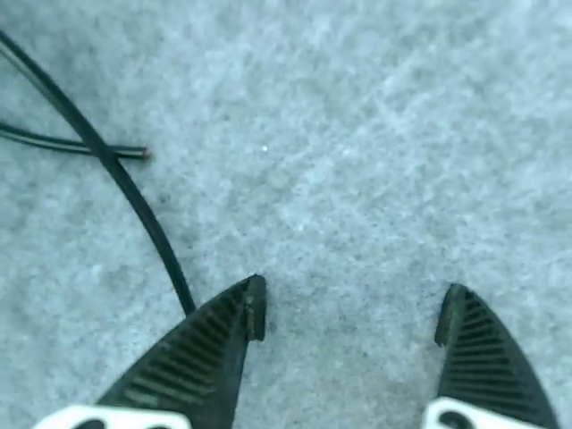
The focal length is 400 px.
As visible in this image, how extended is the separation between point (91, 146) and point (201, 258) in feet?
0.19

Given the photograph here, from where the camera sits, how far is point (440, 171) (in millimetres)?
142

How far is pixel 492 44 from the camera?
5.18 inches

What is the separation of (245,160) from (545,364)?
0.14 m

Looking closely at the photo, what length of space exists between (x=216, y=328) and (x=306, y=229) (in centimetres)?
5.9

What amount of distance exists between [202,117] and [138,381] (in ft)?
0.31

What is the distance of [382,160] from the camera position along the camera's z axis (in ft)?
0.47

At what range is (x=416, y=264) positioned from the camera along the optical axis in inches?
5.90

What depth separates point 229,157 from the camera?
0.15 m

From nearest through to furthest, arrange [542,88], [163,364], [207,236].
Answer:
[163,364] < [542,88] < [207,236]

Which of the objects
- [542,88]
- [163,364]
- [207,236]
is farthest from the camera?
[207,236]

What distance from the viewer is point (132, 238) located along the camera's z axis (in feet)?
0.52

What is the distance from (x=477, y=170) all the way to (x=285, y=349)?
0.10 meters

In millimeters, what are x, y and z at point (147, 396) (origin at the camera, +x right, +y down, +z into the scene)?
(-30, 36, 81)

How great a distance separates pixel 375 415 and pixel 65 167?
15.7 centimetres

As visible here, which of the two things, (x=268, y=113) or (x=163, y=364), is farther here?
(x=268, y=113)

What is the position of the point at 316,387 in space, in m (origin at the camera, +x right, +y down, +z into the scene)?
(0.008, 0.071, 0.166)

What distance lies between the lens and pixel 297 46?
0.454 ft

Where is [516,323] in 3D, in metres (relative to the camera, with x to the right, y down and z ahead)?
(0.081, 0.040, 0.150)

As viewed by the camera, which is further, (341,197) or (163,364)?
(341,197)

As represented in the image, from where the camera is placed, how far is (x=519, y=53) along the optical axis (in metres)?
0.13

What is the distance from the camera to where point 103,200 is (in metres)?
0.16
